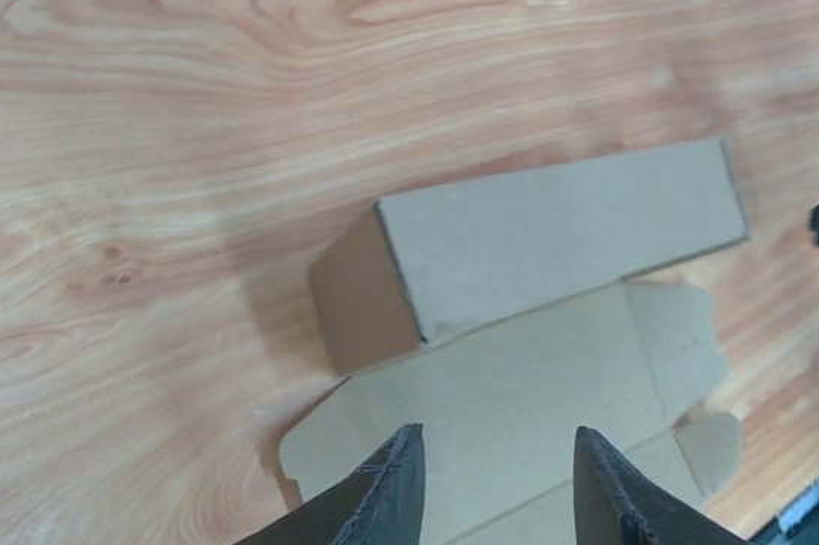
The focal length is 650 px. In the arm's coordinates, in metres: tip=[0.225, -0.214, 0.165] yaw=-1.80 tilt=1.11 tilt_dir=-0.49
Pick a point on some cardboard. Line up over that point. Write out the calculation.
Cardboard: pixel (467, 250)
Going straight down, the gripper lands at: (327, 447)
Offset right in the picture ≈ 0.020 m
Offset up in the picture ≈ 0.066 m
Picture right, in the arm's axes = (cos(yaw), sin(yaw)) = (cos(-1.80), sin(-1.80)) = (-0.227, -0.974)
Picture up, in the arm's axes = (-sin(yaw), cos(yaw)) = (0.974, -0.227)
Move = offset right * picture right + offset up * picture up = 0.020 * (-0.227, -0.974) + 0.066 * (0.974, -0.227) = (0.060, -0.034) m
Goal = tip + move = (0.225, -0.214) + (0.060, -0.034) = (0.285, -0.248) m
Distance to move = sqrt(0.060^2 + (-0.034)^2) = 0.069 m
Lined up already (within 0.02 m)? 0.069 >= 0.02, so no
